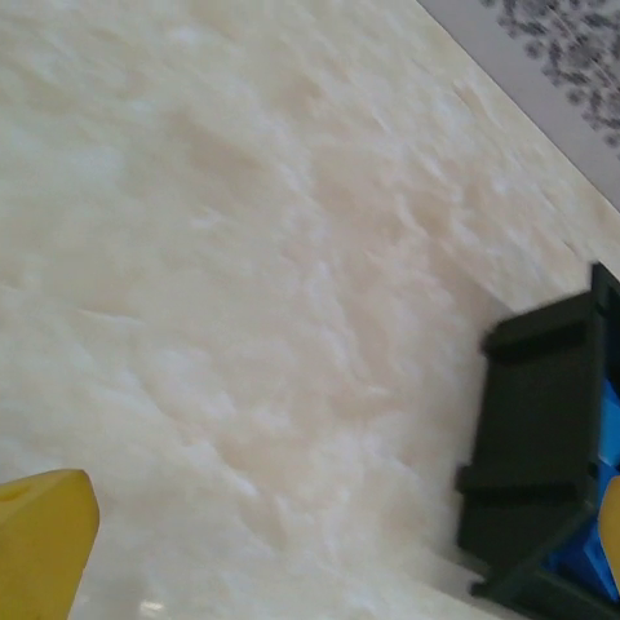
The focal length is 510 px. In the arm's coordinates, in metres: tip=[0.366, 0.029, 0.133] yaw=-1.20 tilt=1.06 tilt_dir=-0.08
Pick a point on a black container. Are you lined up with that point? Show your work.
Black container: pixel (526, 485)
Where the gripper would land if lowered straight down: (143, 524)
Gap right in the image ~ 0.154 m
Gap up in the image ~ 0.022 m
Image right, in the arm's axes = (cos(yaw), sin(yaw)) = (cos(-1.20), sin(-1.20)) = (0.362, -0.932)
Image up, in the arm's axes = (-sin(yaw), cos(yaw)) = (0.932, 0.362)
Move = gap right * image right + gap up * image up = 0.154 * (0.362, -0.932) + 0.022 * (0.932, 0.362) = (0.076, -0.136) m
New position = tip + move = (0.366, 0.029) + (0.076, -0.136) = (0.442, -0.107) m
Length of the move = sqrt(0.076**2 + (-0.136)**2) = 0.156 m
Lined up (within 0.02 m)? 0.156 >= 0.02, so no
